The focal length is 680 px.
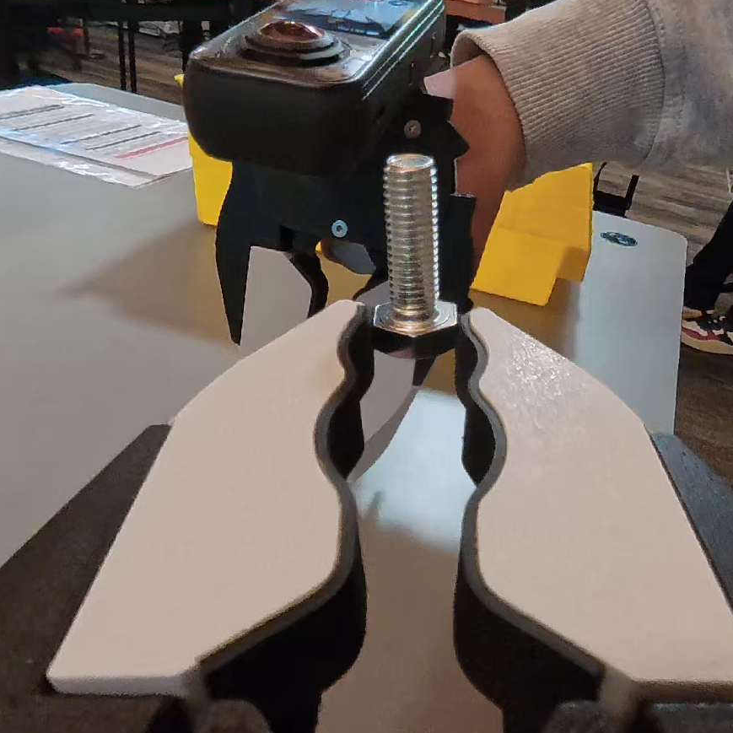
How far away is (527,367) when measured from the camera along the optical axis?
0.344ft

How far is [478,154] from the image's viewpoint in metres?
0.275

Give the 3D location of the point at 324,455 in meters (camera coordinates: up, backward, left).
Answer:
(-0.012, -0.093, 0.005)

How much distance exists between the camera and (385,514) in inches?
10.94

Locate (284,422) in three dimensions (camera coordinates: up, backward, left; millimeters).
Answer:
(-8, -97, 11)

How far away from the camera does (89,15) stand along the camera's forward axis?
2305mm

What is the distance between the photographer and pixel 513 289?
46.7cm

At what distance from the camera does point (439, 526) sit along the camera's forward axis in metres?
0.275

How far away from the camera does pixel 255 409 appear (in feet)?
0.325

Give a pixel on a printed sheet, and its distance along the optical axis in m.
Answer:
[45,120], 0.709 m

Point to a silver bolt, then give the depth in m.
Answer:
[412,234], 0.125 m

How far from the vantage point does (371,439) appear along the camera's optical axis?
0.267 metres
